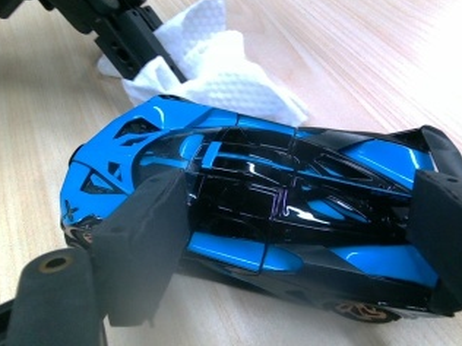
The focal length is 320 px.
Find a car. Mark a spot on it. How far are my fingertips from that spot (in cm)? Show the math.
Where the fingertips would meet: pixel (294, 188), depth: about 11.2 cm
Car: pixel (298, 190), depth: about 9.1 cm
Ahead = object depth - fingertip depth = 9.1 - 11.2 = -2.1 cm
Right of the fingertips: about -0.1 cm
Down from the fingertips: about -0.1 cm
Straight-line distance = sqrt(ahead^2 + right^2 + down^2) = sqrt((-2.1)^2 + (-0.1)^2 + (-0.1)^2) = 2.1 cm
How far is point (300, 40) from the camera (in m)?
0.213
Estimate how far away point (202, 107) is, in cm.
13.3
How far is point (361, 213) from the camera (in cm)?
9.0
